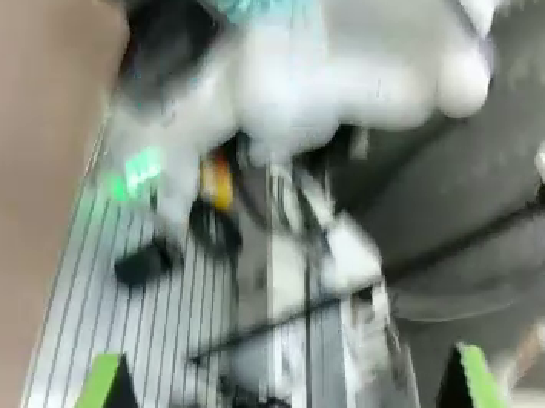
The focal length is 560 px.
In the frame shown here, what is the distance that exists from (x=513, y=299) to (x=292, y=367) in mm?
2037

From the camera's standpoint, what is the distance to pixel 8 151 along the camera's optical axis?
680 millimetres

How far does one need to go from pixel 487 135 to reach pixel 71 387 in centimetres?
313.9

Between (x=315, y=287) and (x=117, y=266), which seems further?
(x=315, y=287)

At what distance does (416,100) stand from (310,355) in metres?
0.59

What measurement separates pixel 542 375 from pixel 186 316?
207.5cm

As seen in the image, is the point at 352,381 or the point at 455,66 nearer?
the point at 455,66

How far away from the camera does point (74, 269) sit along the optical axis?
0.88 m

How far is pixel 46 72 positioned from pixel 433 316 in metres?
2.64

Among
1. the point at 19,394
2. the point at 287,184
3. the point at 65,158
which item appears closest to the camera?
the point at 19,394

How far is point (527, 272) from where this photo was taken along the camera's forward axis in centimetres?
273.3

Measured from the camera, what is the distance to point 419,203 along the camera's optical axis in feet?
11.33

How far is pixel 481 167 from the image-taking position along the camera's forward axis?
3251 mm

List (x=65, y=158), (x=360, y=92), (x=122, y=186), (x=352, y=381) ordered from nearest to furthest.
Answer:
(x=65, y=158)
(x=360, y=92)
(x=122, y=186)
(x=352, y=381)

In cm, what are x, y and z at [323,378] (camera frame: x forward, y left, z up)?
(114.3, -11.2, -36.9)

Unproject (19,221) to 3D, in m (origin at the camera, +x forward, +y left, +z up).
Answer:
(0.649, 0.317, -0.022)

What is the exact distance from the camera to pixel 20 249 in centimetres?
63.5

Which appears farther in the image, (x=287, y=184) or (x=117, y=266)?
(x=287, y=184)

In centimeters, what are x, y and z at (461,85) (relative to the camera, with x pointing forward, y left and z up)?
(83.4, -30.0, 18.6)

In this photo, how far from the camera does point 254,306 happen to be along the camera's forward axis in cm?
117.6

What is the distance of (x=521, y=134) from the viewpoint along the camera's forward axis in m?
3.16

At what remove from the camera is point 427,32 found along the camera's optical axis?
0.84 m

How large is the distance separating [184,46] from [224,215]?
3.768ft
